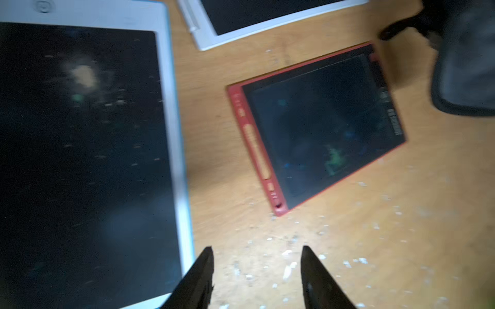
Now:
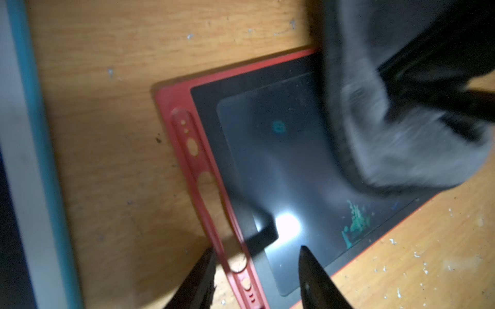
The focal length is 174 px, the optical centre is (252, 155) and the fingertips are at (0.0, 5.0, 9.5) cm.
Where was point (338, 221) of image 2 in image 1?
[321, 157]
